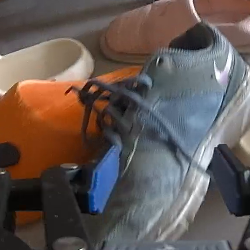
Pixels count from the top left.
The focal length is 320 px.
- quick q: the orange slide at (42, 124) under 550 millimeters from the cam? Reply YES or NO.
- YES
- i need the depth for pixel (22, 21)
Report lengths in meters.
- It's about 0.490 meters away.
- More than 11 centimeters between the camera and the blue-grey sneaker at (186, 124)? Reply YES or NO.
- YES
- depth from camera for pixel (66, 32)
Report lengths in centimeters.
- It's roughly 45.5 centimeters from the lens.
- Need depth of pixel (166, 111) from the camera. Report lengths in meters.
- Roughly 0.208 meters.
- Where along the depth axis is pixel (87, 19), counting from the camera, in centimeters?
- Depth: 47.1 centimeters.
